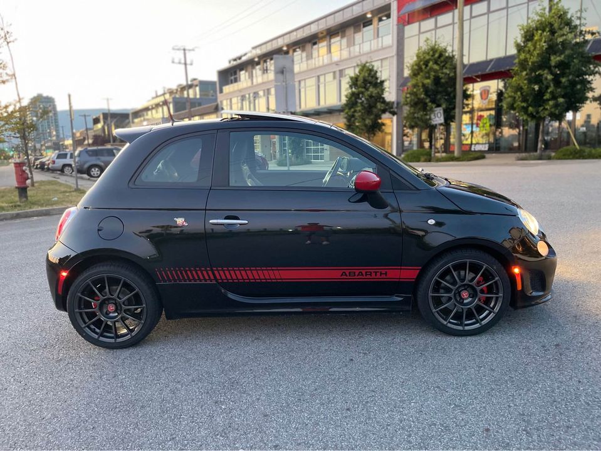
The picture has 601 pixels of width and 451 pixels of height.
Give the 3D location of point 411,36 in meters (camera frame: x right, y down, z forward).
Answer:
(8.24, -14.04, 33.19)

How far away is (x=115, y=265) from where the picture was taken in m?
3.36

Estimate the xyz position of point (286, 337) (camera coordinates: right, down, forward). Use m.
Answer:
(-0.11, 0.90, 3.57)

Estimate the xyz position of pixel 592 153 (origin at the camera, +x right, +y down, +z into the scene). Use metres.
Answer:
(13.15, -3.23, 20.11)

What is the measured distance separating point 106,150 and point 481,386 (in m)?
26.3

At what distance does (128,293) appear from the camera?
3.42 metres

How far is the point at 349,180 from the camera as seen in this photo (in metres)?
3.40

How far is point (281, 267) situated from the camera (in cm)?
336

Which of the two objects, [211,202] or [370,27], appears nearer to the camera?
[211,202]

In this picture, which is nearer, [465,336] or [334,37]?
[465,336]

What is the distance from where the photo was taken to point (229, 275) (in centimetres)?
338

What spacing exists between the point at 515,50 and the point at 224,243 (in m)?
26.8

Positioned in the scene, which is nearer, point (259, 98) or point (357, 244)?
point (357, 244)

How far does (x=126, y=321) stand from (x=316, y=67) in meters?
43.5

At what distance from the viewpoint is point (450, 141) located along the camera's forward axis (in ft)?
103

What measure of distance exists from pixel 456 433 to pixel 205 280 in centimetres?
198

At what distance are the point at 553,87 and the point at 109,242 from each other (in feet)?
72.9

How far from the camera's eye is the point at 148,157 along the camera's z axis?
344cm

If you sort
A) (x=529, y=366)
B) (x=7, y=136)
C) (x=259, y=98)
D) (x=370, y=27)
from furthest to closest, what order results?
(x=259, y=98) > (x=370, y=27) > (x=7, y=136) > (x=529, y=366)

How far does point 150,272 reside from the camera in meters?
3.35

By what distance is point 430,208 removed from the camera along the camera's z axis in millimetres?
3326

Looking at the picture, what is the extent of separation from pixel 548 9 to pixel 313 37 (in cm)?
2408

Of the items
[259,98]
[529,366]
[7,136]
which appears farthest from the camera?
[259,98]
